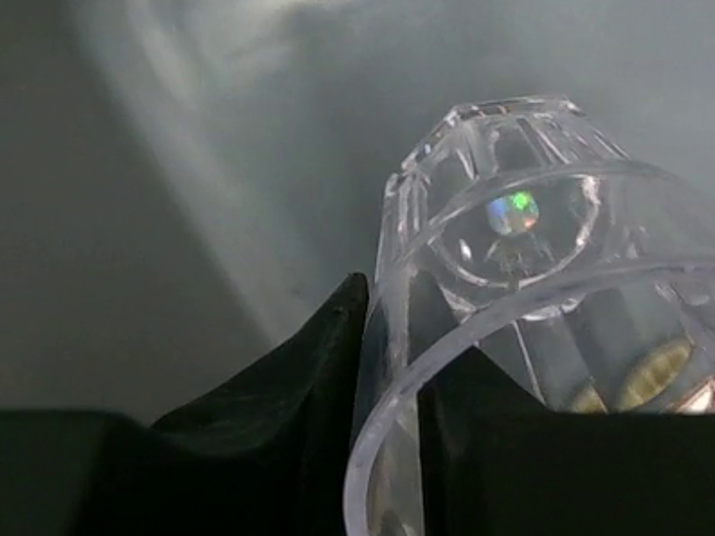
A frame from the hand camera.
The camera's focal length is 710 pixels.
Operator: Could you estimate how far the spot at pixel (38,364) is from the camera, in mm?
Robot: 242
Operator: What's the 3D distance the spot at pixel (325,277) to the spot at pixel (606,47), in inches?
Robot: 4.4
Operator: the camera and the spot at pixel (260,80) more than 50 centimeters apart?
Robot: No.
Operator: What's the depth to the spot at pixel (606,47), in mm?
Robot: 203
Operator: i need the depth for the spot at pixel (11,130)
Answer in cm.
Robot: 21.4
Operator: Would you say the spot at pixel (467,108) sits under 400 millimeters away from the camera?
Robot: Yes.
